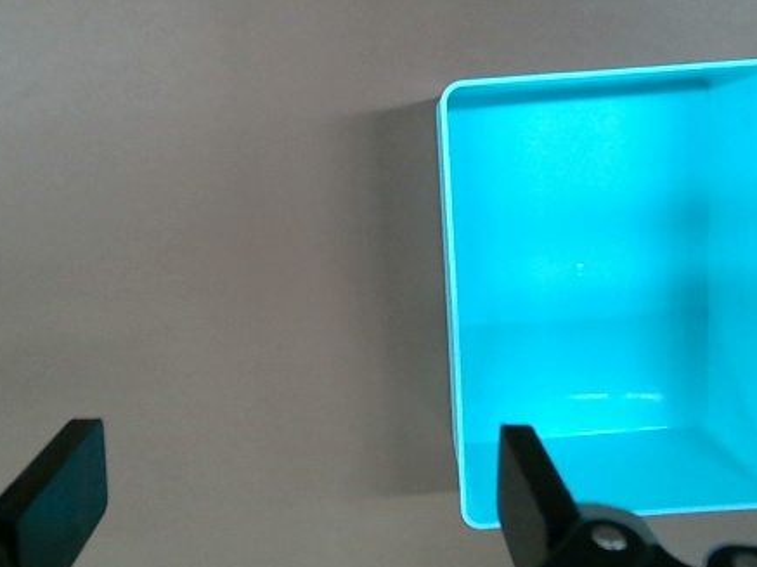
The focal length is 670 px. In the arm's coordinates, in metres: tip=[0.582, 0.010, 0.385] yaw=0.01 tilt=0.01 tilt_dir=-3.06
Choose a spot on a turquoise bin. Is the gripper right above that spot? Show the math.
Turquoise bin: pixel (622, 203)
Going straight down, the gripper lands at: (339, 215)
Offset right in the image ~ 0.227 m
Offset up in the image ~ 0.006 m
Image right, in the arm's axes = (cos(yaw), sin(yaw)) = (cos(0.01), sin(0.01)) = (1.000, 0.010)
Image up, in the arm's axes = (-sin(yaw), cos(yaw)) = (-0.010, 1.000)
Move = offset right * image right + offset up * image up = 0.227 * (1.000, 0.010) + 0.006 * (-0.010, 1.000) = (0.227, 0.008) m
Target = tip + move = (0.582, 0.010) + (0.227, 0.008) = (0.809, 0.018) m
Length of the move = sqrt(0.227**2 + 0.008**2) = 0.227 m
Lined up (within 0.02 m)? 0.227 >= 0.02, so no
